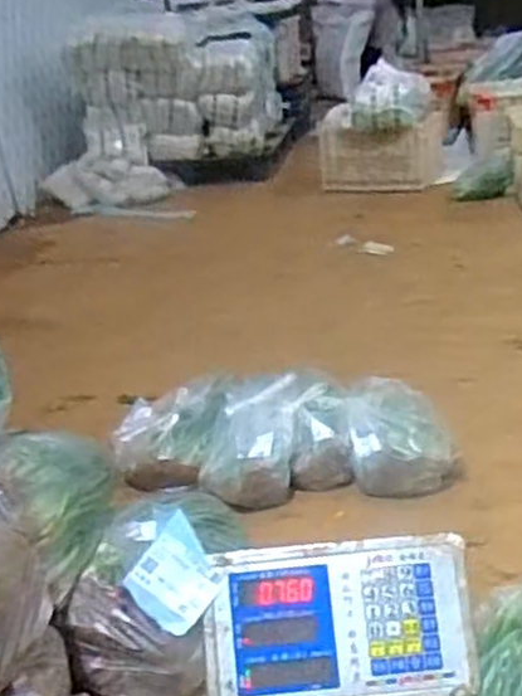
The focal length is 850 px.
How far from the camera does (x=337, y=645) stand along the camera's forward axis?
70.1cm

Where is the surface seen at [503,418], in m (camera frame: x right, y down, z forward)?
(0.594, 0.175, 2.055)

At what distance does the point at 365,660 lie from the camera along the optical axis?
69.4 centimetres

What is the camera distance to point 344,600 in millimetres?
717

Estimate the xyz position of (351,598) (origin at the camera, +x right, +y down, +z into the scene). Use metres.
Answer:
(0.079, 0.220, 0.717)

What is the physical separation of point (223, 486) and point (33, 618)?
2.280 feet

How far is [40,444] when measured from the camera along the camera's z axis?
1.362 meters

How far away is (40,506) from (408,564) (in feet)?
2.353

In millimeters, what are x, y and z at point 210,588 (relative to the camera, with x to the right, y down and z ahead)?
(-45, 212, 728)

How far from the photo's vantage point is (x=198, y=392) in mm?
1968

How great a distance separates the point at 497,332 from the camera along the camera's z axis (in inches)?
101.58

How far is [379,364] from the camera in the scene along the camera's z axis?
97.26 inches

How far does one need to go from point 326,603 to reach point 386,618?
0.180 ft

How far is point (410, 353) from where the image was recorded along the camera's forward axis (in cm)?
252.0

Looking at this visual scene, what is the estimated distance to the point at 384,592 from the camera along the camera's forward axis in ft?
2.348

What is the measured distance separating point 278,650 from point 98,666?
0.635 m

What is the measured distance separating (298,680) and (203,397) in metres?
1.279
